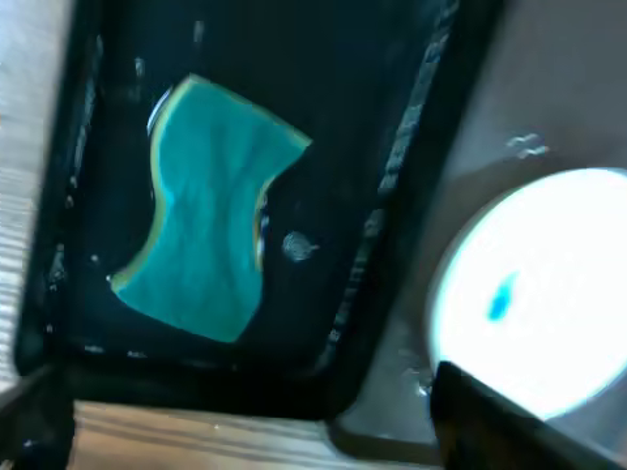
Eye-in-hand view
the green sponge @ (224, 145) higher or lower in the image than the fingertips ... higher
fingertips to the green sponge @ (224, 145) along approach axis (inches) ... 5
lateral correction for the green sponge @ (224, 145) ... left
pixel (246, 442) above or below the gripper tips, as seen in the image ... below
